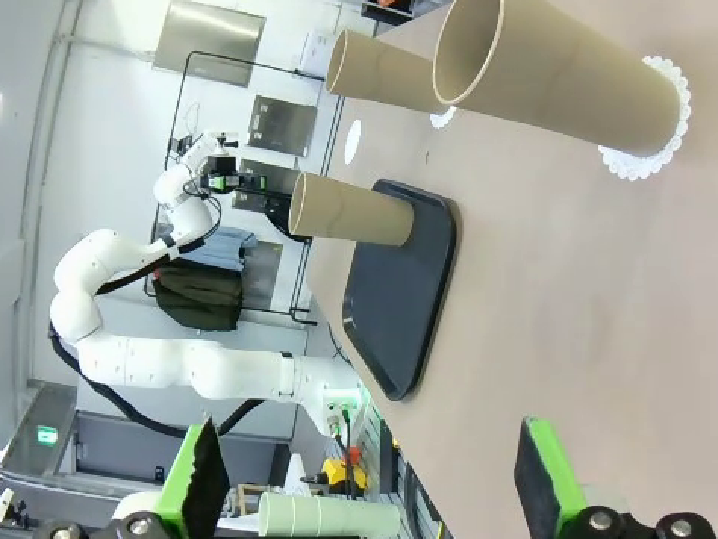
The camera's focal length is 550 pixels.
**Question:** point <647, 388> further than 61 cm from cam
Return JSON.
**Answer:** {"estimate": false}

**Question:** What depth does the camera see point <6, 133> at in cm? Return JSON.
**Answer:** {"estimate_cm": 310}

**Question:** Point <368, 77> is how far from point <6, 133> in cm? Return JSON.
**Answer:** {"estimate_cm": 350}

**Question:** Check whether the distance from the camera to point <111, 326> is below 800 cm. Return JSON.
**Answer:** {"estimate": true}

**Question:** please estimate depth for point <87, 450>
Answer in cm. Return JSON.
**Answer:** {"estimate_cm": 480}

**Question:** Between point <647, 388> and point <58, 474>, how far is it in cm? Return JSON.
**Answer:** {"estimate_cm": 510}

